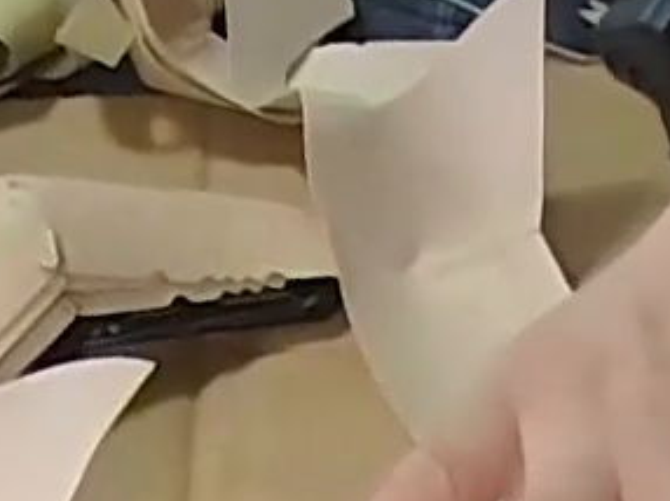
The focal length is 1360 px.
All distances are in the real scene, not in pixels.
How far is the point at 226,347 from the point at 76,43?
0.120 meters

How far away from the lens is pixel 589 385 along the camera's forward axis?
243mm

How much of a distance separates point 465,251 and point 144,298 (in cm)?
9.0

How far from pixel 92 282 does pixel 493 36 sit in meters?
0.129

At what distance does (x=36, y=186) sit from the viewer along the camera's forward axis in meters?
0.347

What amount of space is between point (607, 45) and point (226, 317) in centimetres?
12.3

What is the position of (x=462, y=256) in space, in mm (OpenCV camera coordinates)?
(35, 1, 375)

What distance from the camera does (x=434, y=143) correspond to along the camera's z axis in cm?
37.5

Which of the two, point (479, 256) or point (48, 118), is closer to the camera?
point (479, 256)

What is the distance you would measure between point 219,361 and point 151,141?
9.8cm

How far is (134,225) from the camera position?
0.353m

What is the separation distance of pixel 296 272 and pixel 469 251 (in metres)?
0.049

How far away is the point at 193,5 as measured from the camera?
46.7 centimetres

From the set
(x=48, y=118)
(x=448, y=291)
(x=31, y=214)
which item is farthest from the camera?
(x=48, y=118)

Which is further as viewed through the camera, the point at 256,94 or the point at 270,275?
the point at 256,94

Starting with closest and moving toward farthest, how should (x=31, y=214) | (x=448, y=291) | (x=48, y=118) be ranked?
(x=31, y=214)
(x=448, y=291)
(x=48, y=118)

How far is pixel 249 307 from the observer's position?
36.2 cm

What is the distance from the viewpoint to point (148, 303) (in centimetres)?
34.8

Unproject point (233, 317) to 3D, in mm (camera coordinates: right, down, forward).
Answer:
(-27, 18, 362)

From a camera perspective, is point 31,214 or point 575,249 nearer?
point 31,214

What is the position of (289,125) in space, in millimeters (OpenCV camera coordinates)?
(-14, -38, 411)

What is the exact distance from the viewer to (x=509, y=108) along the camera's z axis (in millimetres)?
375

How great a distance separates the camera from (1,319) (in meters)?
0.332
